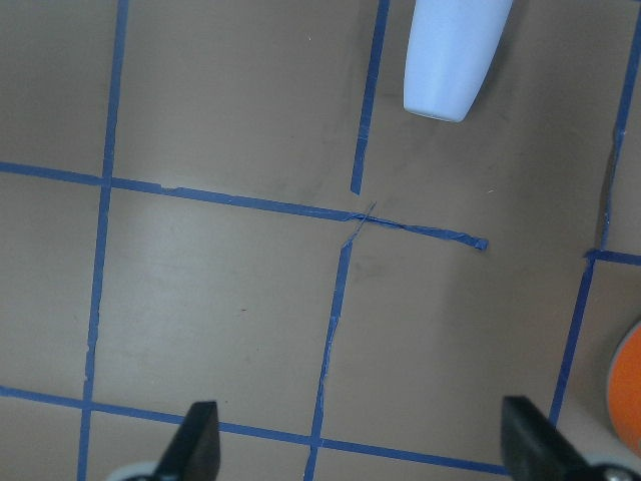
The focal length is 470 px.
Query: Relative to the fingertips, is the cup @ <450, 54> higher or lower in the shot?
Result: higher
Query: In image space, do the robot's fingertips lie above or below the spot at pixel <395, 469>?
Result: above
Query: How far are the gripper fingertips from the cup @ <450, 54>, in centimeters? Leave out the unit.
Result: 31.1
